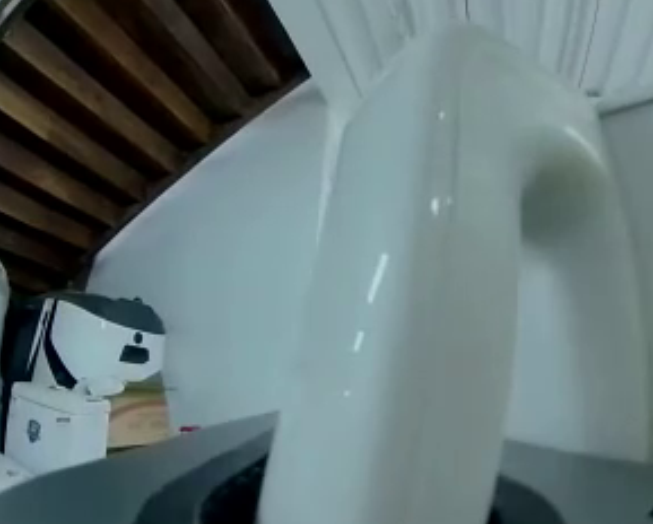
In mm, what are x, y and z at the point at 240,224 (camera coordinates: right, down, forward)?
(-476, -203, 1847)

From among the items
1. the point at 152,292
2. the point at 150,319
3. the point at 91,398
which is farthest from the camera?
the point at 152,292

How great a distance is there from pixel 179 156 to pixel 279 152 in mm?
645

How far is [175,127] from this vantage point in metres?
1.812

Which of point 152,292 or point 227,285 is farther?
point 152,292

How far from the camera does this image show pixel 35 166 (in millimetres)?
1529

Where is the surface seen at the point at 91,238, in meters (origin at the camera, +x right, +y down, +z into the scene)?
(-1.631, -0.143, 2.108)

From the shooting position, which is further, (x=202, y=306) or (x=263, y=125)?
(x=263, y=125)

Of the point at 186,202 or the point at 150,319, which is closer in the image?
the point at 150,319

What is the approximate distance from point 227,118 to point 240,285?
40.76 inches

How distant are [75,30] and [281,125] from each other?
1230 mm

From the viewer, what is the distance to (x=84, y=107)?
1416mm

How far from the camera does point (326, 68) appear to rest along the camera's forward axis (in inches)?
66.02

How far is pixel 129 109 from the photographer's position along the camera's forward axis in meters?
1.621

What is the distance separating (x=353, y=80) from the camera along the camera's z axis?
1.739 m

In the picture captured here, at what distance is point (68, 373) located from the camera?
1182mm

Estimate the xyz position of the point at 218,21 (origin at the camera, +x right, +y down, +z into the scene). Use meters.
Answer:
(-0.553, -1.194, 1.428)

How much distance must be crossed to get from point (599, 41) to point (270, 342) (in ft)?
8.195

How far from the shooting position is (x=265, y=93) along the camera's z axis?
188.2 cm

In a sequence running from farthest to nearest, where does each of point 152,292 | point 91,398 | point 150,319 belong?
1. point 152,292
2. point 150,319
3. point 91,398

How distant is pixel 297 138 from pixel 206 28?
2.567 ft

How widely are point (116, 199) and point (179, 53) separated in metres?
1.068

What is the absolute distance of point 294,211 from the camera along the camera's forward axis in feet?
5.700
